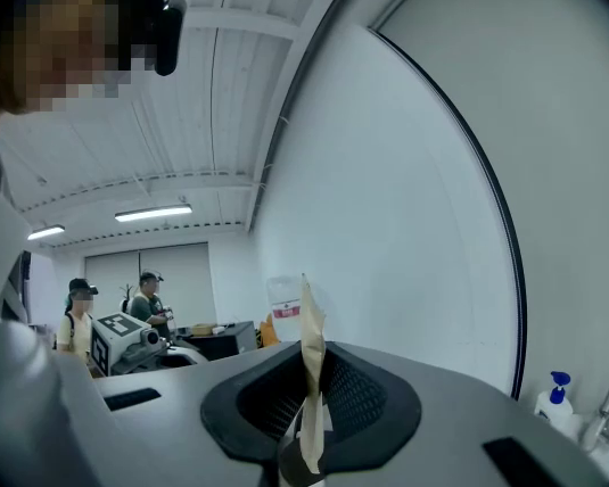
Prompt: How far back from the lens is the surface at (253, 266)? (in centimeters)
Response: 359.4 cm.

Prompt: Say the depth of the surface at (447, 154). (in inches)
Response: 13.2 in.

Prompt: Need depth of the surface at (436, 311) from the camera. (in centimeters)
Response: 38.4 cm.

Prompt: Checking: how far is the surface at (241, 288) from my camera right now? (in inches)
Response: 134.2 in.

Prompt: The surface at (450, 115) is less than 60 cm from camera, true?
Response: Yes.

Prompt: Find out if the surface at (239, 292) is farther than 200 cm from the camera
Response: Yes.

